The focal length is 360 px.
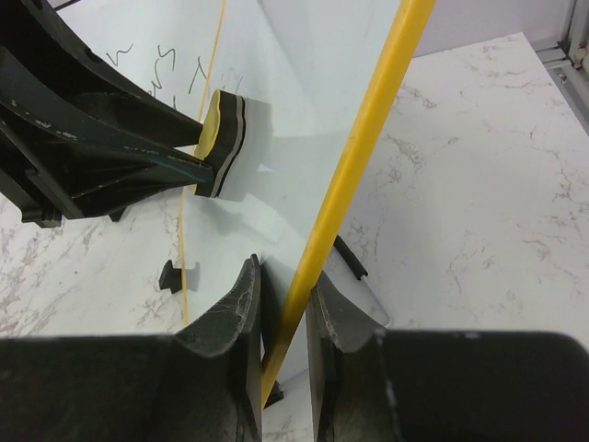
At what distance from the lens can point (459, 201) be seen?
32.9cm

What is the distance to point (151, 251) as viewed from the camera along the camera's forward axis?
0.426 m

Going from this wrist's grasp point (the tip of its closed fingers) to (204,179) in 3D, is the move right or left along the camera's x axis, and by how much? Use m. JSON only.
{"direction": "left", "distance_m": 0.053}

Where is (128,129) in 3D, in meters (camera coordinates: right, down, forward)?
(-0.100, -0.057, 0.218)

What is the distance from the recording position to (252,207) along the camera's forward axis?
167mm

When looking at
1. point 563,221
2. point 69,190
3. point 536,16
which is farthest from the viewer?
point 536,16

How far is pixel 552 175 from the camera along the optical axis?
314 millimetres

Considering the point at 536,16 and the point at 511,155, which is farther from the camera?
the point at 536,16

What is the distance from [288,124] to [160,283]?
288 millimetres

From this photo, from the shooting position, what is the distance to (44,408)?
3.0cm

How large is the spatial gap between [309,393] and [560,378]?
0.257m

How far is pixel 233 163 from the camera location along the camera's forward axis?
215 millimetres

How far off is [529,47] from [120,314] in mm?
577

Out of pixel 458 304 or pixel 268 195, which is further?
pixel 458 304

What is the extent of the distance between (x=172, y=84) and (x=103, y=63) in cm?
27.5

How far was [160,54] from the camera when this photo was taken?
45.8 cm

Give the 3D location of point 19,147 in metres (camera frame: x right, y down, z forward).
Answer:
(-0.117, -0.032, 0.152)

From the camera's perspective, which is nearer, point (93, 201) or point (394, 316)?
point (93, 201)

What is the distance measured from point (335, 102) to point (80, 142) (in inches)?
4.86

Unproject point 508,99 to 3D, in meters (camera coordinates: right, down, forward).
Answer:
(0.239, -0.135, 0.394)

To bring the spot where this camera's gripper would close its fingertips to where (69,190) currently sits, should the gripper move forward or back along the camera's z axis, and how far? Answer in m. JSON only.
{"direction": "forward", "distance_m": 0.039}

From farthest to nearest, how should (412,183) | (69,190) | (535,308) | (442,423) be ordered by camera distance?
(412,183), (535,308), (69,190), (442,423)

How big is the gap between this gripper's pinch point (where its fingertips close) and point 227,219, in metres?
0.071

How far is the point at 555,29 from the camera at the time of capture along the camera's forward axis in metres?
0.463

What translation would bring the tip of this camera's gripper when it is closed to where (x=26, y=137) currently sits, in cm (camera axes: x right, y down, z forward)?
(-11.2, -5.7, 0.3)

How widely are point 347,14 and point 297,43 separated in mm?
38

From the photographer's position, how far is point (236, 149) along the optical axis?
208mm
